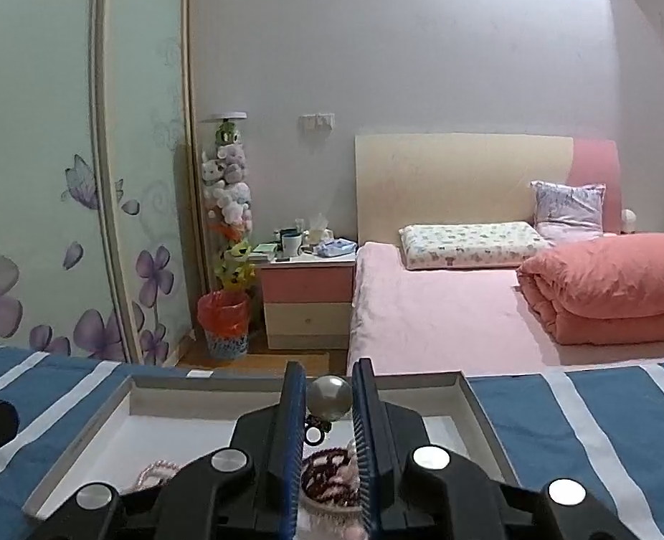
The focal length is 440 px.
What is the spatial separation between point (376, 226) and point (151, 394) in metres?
1.914

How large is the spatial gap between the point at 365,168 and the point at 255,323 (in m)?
0.970

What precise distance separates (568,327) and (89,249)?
5.227 ft

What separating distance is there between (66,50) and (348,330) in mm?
1702

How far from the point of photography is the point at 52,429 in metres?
0.356

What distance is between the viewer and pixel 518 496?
0.070m

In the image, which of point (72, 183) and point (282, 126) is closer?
point (72, 183)

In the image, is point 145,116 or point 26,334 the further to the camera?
point 145,116

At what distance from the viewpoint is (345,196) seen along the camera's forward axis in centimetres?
229.7

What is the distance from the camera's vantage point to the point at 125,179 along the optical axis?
5.385 ft

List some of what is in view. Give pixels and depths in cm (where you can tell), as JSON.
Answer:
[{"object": "ball", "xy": [330, 396], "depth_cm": 11.8}, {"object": "dark red bracelet", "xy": [327, 475]}]

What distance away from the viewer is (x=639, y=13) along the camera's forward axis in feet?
6.027

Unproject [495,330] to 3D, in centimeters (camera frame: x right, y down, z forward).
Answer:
(48.9, 18.3, 125.3)

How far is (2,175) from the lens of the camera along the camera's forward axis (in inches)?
38.45

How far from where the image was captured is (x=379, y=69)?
2.122 m

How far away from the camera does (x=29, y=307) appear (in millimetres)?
1109

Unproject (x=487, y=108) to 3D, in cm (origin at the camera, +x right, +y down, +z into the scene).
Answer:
(81.7, -84.1, 211.1)
